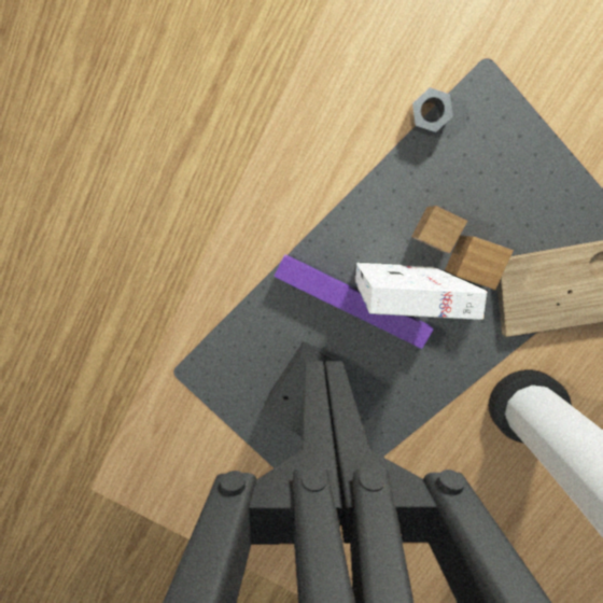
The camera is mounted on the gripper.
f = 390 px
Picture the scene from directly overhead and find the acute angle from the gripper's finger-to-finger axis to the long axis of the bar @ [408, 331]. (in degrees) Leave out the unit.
25
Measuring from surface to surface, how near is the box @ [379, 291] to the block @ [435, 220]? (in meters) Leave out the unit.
0.021
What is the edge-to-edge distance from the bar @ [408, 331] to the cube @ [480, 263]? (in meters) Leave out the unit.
0.065
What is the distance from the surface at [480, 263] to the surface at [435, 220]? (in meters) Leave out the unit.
0.066
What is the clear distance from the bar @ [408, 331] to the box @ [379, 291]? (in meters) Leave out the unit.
0.008
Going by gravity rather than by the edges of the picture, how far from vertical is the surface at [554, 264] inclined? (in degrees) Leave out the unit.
90
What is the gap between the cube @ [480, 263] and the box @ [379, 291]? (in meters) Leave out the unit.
0.014
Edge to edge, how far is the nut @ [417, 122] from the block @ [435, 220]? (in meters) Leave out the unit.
0.076
